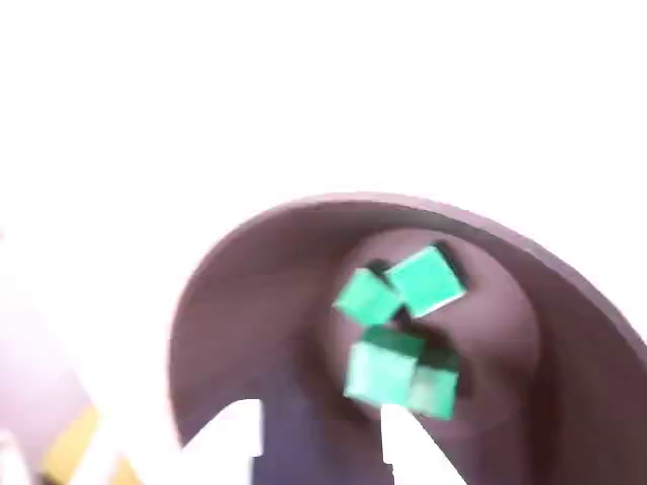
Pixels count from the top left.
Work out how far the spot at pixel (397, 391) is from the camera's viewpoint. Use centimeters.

I'd say 14.6 centimeters.

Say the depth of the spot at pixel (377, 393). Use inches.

Around 5.9 inches.

